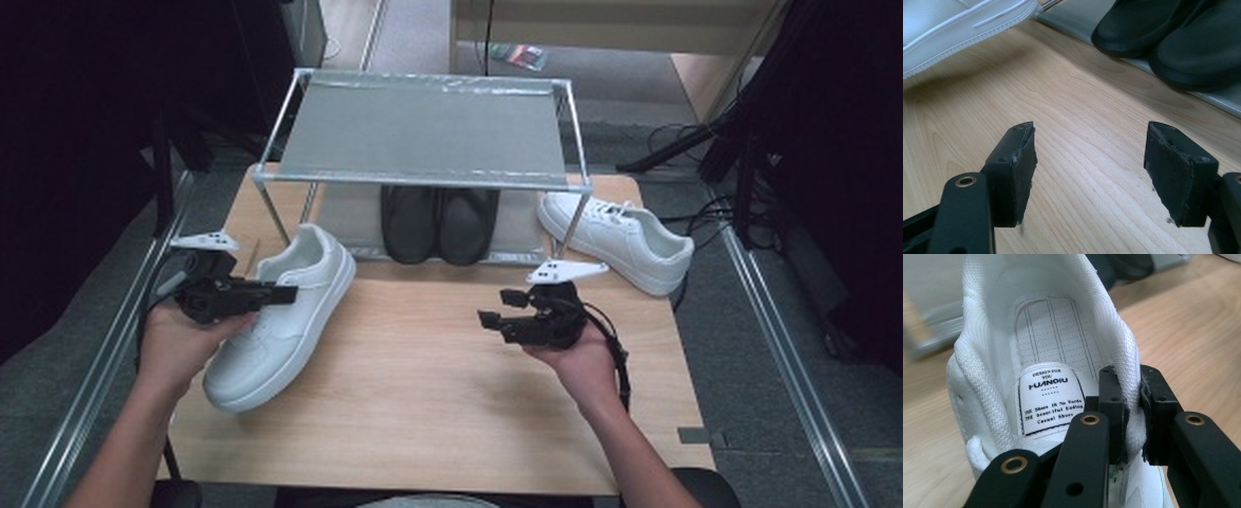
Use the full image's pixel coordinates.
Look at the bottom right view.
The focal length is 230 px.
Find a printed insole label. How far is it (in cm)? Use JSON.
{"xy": [1051, 400], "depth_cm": 12.1}
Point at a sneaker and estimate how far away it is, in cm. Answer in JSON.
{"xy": [1039, 349], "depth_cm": 15.7}
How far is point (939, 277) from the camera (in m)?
0.248
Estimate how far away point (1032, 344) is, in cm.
15.8
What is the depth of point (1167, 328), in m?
0.339
